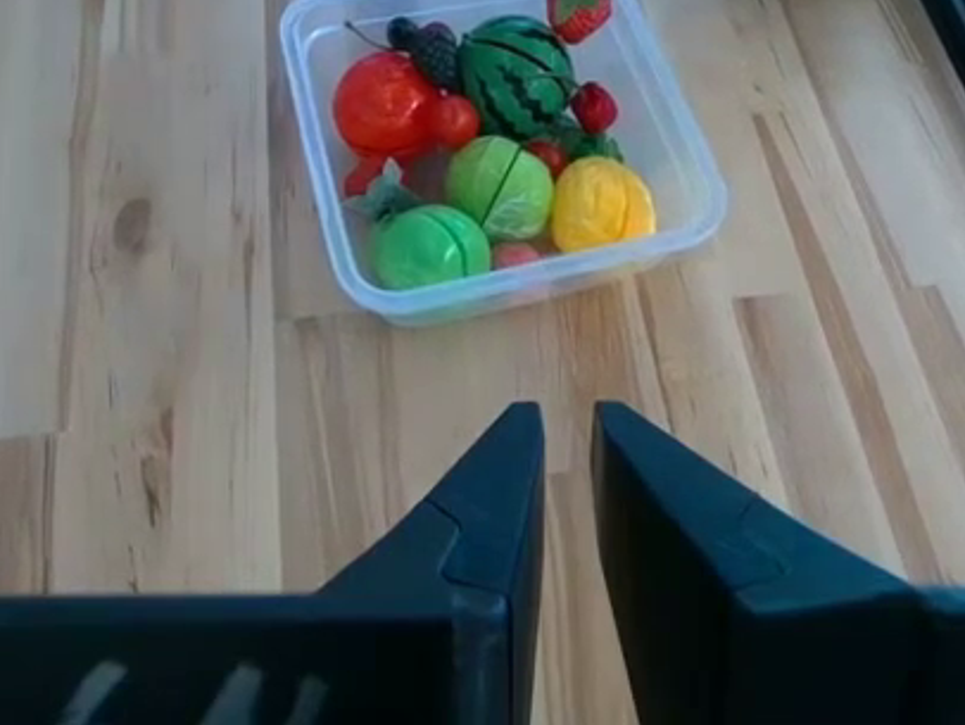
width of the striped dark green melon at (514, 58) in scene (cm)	5.6
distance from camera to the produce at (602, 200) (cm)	37.3
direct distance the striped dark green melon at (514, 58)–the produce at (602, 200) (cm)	8.3
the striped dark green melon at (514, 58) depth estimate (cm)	37.9
